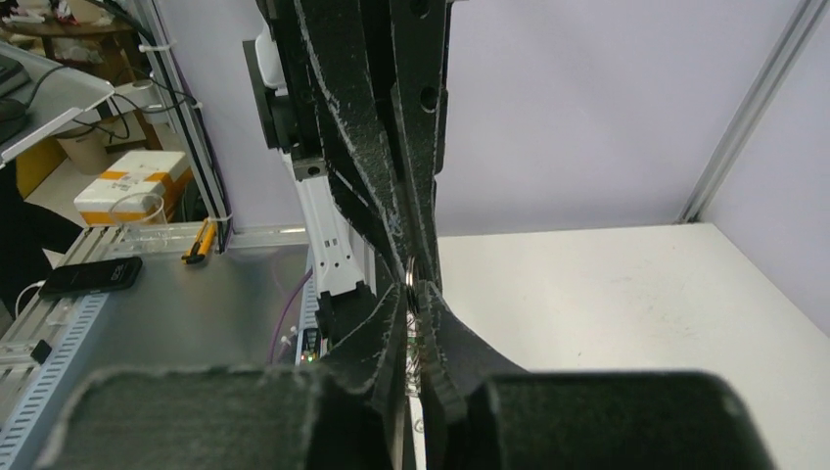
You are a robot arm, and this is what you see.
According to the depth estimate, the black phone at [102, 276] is 29 inches from the camera.
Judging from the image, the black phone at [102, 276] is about 6 inches long.
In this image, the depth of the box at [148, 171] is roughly 49 inches.
